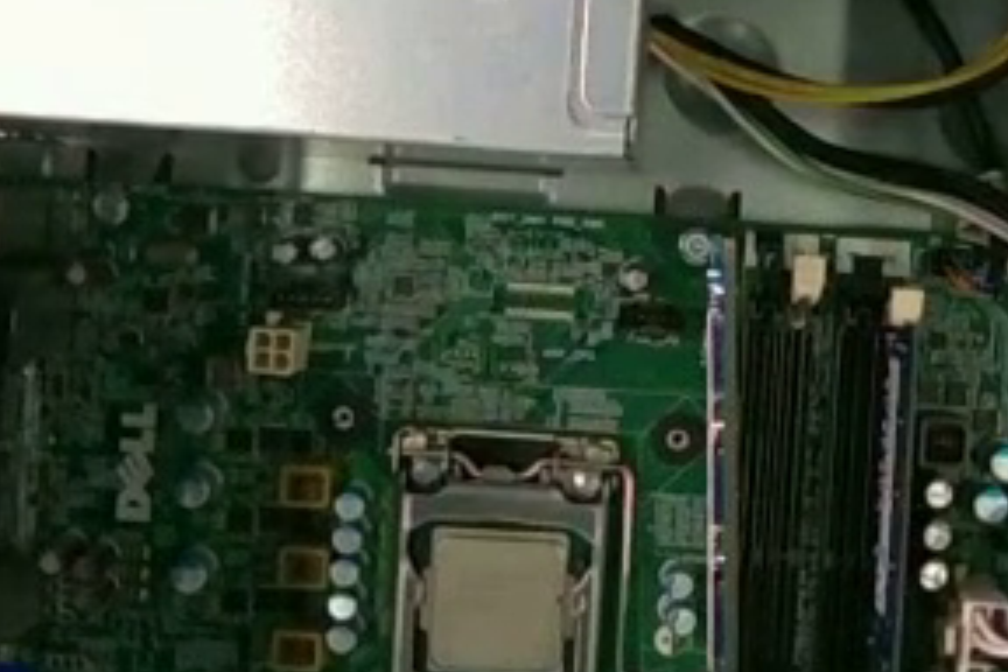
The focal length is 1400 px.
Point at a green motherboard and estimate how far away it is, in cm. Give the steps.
Location: (358, 477)
Endpoints: (23, 560), (708, 597)
Span in the image = √((708 - 23)² + (597 - 560)²) = 686 px
Physical span ≈ 15.3 cm
Depth = focal length × physical span / span in the image = 1400 × 15.3 / 686 = 31.2 cm
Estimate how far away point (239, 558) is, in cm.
31.0
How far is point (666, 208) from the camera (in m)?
0.318
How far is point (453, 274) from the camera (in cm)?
31.1
